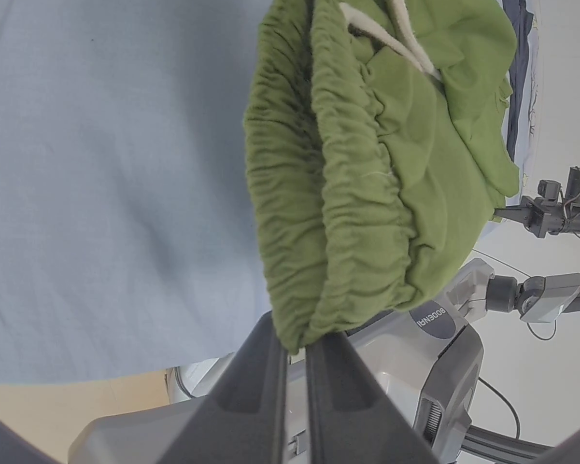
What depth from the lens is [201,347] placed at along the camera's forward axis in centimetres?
14.5

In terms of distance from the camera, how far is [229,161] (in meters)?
0.114

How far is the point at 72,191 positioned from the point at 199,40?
0.083m

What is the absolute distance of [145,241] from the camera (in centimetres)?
10.5

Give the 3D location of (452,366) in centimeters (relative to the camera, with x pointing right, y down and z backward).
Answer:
(19.0, 16.8, -25.3)

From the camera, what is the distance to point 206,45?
0.286 ft

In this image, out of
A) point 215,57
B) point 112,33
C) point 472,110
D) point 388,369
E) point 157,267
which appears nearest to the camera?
point 112,33

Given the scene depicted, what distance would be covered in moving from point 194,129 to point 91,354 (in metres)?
0.129

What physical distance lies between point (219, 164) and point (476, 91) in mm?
211

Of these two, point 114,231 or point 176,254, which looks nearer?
point 114,231

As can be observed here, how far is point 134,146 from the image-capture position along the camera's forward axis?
88mm

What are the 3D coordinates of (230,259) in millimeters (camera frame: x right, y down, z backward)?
(-32, 15, -133)

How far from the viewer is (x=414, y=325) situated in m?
0.297

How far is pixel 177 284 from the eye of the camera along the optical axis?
121 millimetres

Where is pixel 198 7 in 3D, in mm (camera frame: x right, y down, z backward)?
(-41, -95, -78)

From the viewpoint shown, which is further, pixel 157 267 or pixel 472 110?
pixel 472 110

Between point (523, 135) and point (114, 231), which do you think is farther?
point (523, 135)

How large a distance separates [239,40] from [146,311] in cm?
14.1

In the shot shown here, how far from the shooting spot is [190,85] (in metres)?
0.091

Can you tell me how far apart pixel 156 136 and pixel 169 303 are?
8.3cm

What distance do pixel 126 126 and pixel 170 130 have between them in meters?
0.019

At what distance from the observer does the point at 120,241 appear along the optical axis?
9.8 centimetres

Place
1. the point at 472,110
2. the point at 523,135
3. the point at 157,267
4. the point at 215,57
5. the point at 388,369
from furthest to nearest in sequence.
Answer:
the point at 523,135 → the point at 388,369 → the point at 472,110 → the point at 157,267 → the point at 215,57
